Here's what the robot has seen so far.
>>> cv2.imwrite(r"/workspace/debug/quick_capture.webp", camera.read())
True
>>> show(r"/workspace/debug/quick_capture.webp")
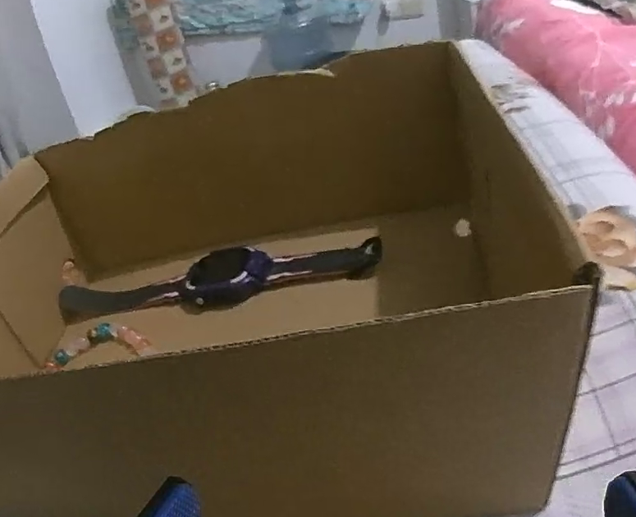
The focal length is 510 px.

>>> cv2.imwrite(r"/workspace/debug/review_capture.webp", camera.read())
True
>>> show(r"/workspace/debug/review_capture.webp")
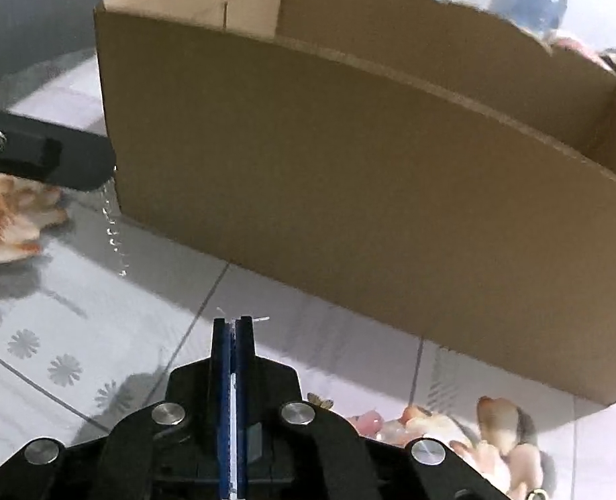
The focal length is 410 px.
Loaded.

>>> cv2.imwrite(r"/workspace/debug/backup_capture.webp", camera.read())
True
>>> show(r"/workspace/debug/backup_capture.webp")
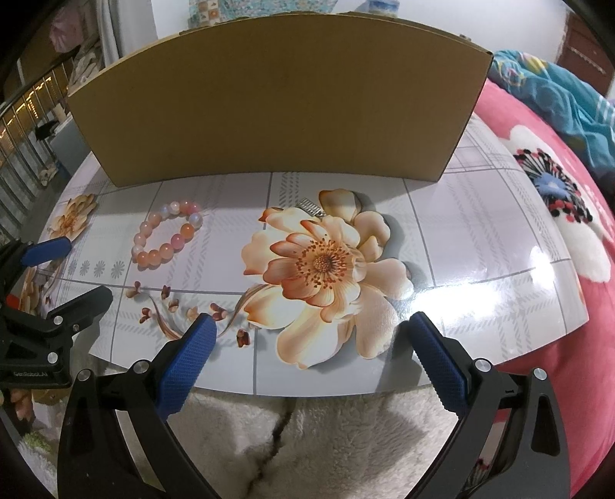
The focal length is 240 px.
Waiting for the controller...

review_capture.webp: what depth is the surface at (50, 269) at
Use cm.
17.5 cm
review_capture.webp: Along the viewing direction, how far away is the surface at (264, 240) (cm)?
18.8 cm
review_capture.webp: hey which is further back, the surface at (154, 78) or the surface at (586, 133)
the surface at (586, 133)
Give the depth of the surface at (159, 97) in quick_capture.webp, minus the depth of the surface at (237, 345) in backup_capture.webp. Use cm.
195.3 cm
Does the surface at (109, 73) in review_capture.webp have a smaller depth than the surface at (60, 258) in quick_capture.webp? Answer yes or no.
yes
